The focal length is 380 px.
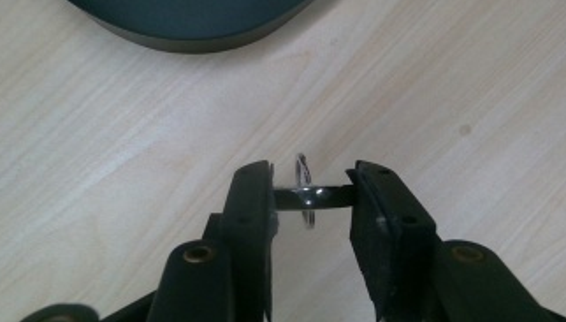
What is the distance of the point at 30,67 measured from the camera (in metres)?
0.17

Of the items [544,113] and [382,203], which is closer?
[382,203]

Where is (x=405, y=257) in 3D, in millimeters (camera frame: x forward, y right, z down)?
(77, 25, 20)

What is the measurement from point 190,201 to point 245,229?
0.12m

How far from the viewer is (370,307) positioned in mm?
207

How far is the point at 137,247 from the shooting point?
188mm

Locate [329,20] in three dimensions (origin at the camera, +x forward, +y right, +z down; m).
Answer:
(0.192, 0.023, -0.070)

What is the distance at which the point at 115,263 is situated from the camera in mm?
187

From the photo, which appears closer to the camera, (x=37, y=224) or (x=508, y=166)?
(x=37, y=224)

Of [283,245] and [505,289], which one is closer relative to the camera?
[505,289]

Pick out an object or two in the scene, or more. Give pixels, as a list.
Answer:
- small silver key ring (303, 171)

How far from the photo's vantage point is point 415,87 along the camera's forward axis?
0.659 feet

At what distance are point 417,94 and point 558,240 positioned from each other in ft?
0.40

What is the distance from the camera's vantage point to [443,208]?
0.21 meters

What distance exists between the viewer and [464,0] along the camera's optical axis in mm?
201

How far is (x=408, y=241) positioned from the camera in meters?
0.08

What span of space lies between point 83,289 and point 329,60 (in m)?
0.17

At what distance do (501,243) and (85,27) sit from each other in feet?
0.80
